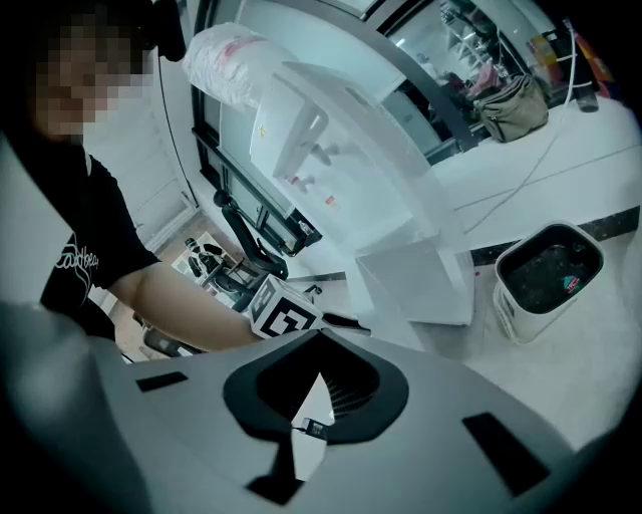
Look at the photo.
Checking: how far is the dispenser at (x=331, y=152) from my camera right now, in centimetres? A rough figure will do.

~27 centimetres

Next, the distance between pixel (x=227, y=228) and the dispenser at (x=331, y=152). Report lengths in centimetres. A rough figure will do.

~295 centimetres

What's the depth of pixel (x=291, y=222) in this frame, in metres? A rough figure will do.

~1.73 metres

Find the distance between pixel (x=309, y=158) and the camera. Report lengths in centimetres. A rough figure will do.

~30 centimetres

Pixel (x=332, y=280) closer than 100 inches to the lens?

yes

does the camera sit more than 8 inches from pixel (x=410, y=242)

yes

